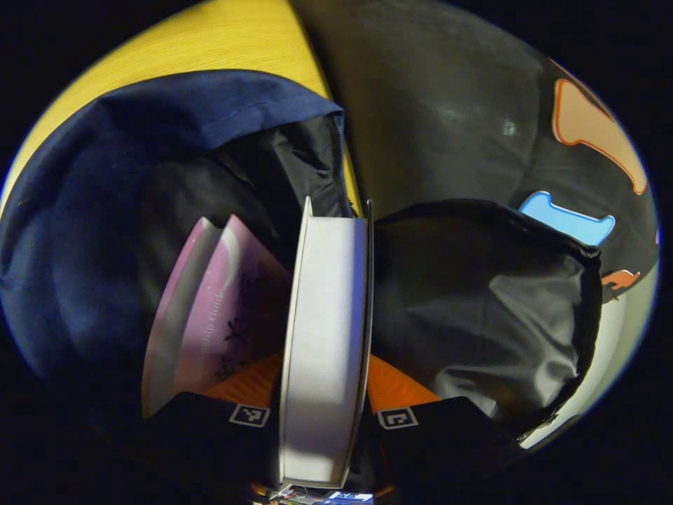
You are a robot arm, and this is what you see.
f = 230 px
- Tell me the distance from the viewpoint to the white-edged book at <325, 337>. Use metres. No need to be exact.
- ~0.10 metres
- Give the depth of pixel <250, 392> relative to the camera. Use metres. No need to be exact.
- ~0.08 metres
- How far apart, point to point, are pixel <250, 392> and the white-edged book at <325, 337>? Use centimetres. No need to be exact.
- ~5 centimetres
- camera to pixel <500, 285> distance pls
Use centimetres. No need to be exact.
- ~12 centimetres
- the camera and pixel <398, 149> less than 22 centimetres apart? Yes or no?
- No
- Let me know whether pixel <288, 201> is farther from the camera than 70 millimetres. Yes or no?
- Yes
